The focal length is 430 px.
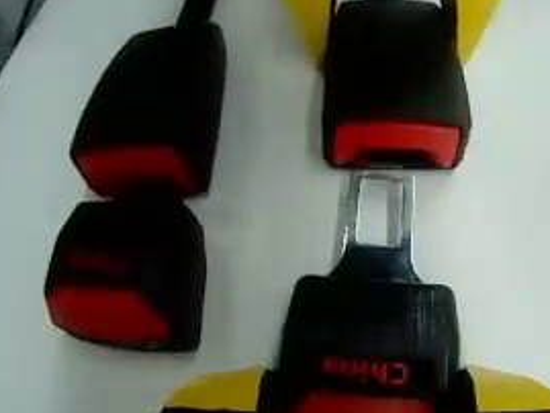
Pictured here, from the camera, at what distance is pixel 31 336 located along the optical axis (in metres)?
0.153

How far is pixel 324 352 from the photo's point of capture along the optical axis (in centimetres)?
11.3

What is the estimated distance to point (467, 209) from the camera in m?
0.148

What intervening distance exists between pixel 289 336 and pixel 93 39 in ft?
0.671

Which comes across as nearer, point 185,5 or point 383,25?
point 383,25

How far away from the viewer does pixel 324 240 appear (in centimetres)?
15.2

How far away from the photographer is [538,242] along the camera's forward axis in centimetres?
13.8

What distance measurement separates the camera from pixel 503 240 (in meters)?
0.141

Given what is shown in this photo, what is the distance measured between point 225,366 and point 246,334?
1.3 centimetres

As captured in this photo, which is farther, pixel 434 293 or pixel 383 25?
pixel 383 25

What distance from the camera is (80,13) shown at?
9.58 inches

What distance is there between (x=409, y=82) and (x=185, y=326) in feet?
0.358

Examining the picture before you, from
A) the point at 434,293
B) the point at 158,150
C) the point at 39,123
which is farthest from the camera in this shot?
the point at 39,123

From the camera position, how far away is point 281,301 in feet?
0.476

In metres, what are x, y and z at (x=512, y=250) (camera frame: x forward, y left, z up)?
(0.138, -0.084, -0.017)

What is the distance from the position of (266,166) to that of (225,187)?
0.018 meters

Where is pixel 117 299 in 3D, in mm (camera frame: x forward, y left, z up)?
(124, 48, -28)

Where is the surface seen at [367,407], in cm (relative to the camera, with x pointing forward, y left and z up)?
(10.4, -2.2, -5.3)

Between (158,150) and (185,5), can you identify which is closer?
(158,150)

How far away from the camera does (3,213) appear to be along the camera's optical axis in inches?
7.18

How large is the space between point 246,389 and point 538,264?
110mm

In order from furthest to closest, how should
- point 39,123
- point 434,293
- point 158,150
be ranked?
point 39,123 > point 158,150 > point 434,293

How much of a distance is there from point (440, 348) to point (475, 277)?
0.133 ft
